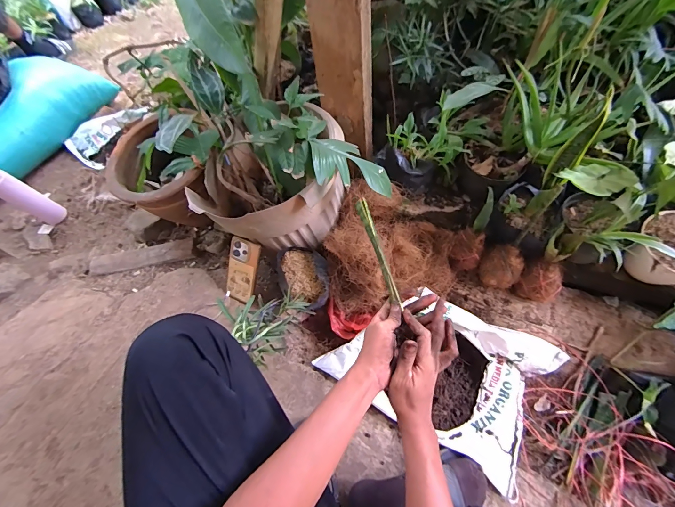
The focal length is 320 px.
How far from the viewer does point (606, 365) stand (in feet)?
2.264

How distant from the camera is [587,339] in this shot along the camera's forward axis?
2.338 ft

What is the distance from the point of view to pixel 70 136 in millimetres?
1268

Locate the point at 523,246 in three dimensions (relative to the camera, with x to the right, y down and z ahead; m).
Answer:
(0.414, -0.016, 0.714)

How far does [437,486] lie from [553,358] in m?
0.449

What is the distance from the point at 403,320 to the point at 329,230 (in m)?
0.354

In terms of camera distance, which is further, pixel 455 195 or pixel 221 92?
pixel 455 195

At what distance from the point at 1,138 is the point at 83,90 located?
324mm

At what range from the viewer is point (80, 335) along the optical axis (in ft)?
2.602

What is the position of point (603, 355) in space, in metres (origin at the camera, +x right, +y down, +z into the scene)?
(0.579, 0.222, 0.698)

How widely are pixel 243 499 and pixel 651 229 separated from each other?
0.859 m

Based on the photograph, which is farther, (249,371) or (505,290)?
(505,290)

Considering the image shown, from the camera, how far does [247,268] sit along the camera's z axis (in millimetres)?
767

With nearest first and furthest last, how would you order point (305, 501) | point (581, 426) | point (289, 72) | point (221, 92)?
point (305, 501)
point (581, 426)
point (221, 92)
point (289, 72)

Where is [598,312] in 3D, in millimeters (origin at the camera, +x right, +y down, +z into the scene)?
(603, 136, 739)

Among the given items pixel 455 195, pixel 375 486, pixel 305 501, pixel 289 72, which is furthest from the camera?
pixel 289 72

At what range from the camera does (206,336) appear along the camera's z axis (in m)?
0.408

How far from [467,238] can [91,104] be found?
1509mm

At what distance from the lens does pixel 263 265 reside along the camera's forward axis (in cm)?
86.0

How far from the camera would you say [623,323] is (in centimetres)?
72.1

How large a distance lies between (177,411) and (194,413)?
0.018 m

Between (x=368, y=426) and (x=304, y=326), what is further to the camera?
(x=304, y=326)

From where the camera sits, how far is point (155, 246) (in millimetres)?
953
